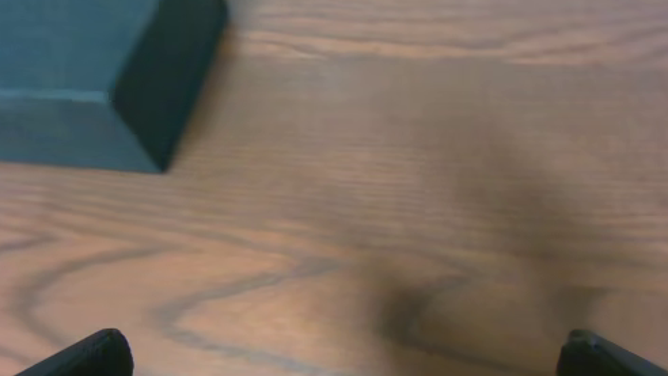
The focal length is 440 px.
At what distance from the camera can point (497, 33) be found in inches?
14.20

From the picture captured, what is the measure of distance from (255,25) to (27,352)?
30.2 centimetres

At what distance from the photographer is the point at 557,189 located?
0.28 m

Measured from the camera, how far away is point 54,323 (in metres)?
0.27

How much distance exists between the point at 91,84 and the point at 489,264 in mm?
255

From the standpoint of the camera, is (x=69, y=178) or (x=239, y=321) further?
(x=69, y=178)

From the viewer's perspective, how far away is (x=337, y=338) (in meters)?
0.25

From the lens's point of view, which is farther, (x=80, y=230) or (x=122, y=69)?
(x=80, y=230)

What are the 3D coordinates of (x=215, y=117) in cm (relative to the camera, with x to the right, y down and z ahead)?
(-9.2, -5.5, 34.6)

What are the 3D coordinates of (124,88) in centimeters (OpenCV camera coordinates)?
(-12.6, -5.9, 26.8)

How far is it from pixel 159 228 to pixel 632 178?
0.31 metres

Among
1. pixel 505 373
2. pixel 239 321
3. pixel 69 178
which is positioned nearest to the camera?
pixel 505 373

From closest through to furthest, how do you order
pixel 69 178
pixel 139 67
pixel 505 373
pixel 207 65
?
pixel 505 373, pixel 139 67, pixel 69 178, pixel 207 65

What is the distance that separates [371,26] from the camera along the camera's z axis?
0.38m

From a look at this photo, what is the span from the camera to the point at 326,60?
365 mm

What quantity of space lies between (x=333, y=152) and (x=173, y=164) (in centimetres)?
11.8

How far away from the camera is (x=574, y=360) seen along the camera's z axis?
8.7 cm

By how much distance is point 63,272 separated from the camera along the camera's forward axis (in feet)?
0.95

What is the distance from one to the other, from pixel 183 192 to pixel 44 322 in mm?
117

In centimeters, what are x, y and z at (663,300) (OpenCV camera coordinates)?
(18.4, 6.3, 23.8)

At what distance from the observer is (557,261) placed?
10.11 inches

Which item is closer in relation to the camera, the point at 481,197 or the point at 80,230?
the point at 481,197
